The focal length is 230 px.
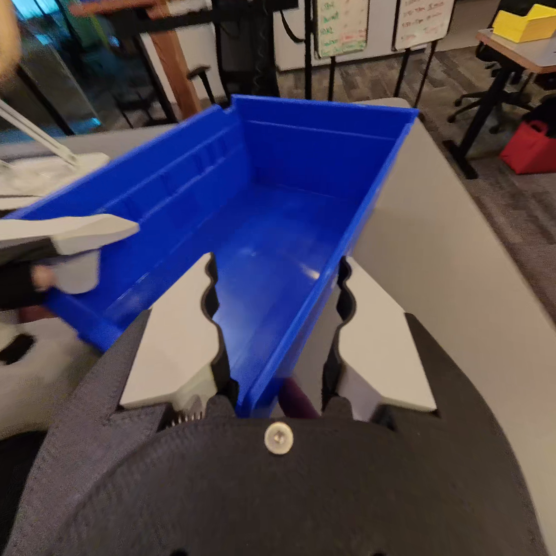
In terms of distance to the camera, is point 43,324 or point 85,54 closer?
point 43,324

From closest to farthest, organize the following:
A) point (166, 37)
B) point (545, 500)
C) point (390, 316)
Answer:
point (390, 316), point (545, 500), point (166, 37)

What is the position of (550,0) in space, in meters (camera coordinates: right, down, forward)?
(1.892, -1.924, 1.619)

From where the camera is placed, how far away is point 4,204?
0.169m

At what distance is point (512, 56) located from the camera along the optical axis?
137.4 cm

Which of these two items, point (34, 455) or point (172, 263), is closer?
point (34, 455)

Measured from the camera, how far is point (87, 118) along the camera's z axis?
3.362 meters

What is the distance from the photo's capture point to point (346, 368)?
6.9 cm

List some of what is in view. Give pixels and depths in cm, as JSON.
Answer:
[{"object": "grey table", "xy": [436, 240], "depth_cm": 25.2}, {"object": "red bag", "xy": [529, 150], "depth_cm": 170.4}]

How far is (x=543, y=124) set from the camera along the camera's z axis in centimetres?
164.3

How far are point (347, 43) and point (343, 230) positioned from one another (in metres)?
1.286

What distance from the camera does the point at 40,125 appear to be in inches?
140.28

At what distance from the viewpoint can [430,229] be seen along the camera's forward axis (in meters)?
0.263

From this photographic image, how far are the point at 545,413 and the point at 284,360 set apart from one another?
0.642ft

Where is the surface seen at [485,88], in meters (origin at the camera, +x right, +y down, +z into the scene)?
(2.362, -2.161, 2.655)

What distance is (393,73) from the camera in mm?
3191

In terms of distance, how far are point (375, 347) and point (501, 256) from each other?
9.88 inches

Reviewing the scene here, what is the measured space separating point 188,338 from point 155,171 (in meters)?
0.215
